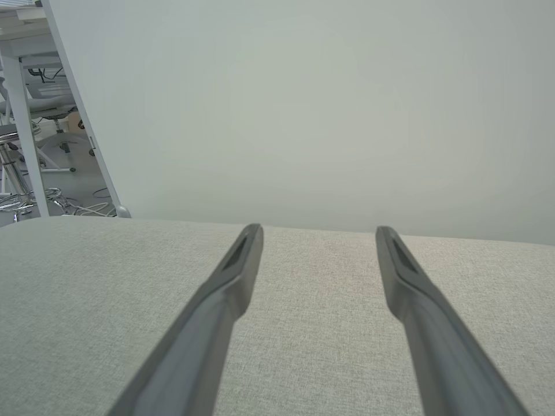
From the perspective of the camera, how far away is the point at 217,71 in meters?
0.604

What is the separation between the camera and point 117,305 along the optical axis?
0.331 metres

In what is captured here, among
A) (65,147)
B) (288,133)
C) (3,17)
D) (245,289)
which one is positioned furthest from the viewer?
(65,147)

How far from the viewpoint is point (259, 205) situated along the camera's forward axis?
2.379 ft

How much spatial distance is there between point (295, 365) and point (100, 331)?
0.656 ft

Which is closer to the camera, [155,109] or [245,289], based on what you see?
[245,289]

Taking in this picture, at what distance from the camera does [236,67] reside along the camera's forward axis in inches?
23.07

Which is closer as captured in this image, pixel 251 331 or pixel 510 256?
pixel 251 331

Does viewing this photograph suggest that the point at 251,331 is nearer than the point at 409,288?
No

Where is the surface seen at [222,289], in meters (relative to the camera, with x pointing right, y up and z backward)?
(-0.015, -0.023, -0.083)

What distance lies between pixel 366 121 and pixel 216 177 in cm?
38.8

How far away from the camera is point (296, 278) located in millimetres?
343

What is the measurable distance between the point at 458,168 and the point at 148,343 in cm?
56.5

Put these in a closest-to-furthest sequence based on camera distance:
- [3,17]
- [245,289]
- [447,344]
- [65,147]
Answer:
1. [447,344]
2. [245,289]
3. [3,17]
4. [65,147]

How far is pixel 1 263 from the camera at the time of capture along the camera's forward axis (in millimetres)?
449

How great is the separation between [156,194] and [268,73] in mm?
479

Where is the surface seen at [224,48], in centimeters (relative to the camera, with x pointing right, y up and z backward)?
(-10.5, 32.0, -57.7)

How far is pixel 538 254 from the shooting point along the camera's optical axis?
0.357 m

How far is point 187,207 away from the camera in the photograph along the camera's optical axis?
81.6cm

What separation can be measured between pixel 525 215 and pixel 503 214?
0.040m

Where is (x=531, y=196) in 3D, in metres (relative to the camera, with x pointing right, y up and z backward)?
(0.486, 0.023, -0.486)

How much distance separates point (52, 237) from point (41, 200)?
916mm

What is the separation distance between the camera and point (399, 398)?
0.206 m
